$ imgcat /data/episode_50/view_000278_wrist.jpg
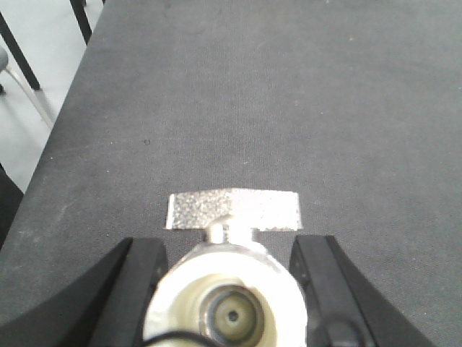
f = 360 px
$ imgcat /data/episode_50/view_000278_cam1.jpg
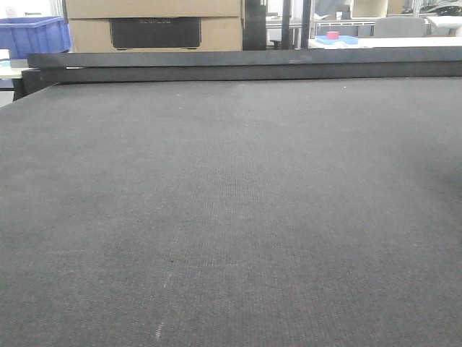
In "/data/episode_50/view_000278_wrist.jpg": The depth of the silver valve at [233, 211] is 11 centimetres.
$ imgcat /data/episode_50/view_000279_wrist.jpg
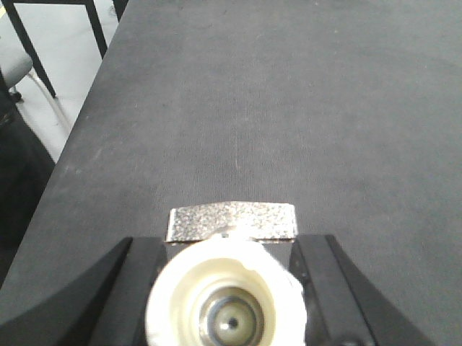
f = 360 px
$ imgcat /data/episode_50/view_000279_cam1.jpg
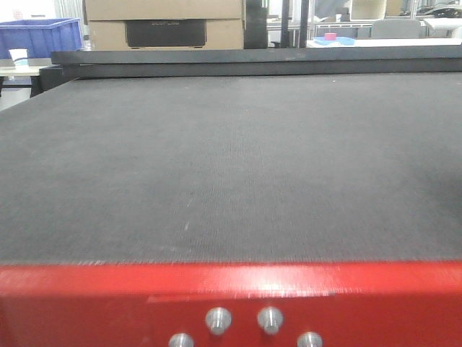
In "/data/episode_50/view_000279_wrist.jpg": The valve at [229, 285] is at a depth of 10 centimetres.
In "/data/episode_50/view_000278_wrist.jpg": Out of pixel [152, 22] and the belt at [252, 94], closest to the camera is the belt at [252, 94].
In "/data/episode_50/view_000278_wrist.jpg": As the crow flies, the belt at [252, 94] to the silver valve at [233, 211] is 43 centimetres.
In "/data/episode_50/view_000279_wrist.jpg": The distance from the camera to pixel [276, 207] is 12 centimetres.
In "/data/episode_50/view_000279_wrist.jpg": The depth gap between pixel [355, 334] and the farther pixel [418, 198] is 33 centimetres.
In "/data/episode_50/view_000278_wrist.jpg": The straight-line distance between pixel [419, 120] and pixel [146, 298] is 50 centimetres.
